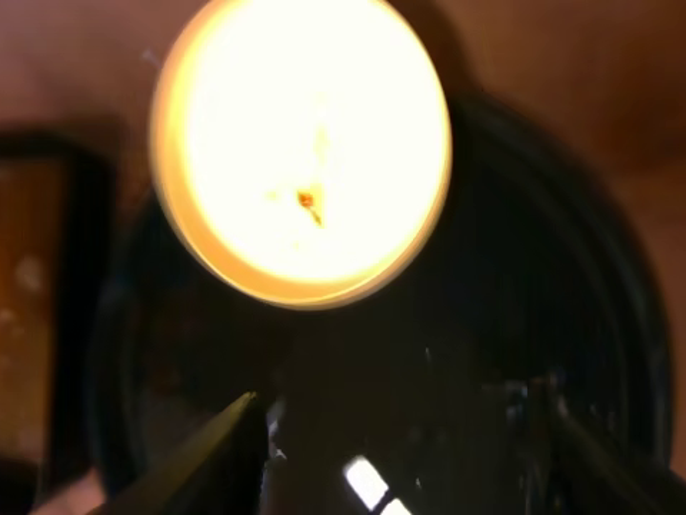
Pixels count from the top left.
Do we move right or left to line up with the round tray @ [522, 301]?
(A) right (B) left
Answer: A
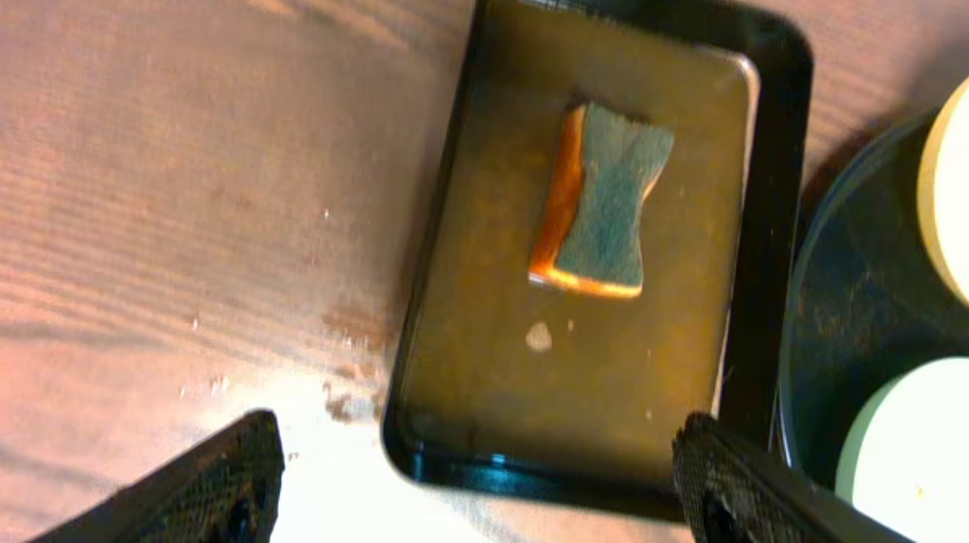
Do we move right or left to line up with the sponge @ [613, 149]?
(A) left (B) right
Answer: B
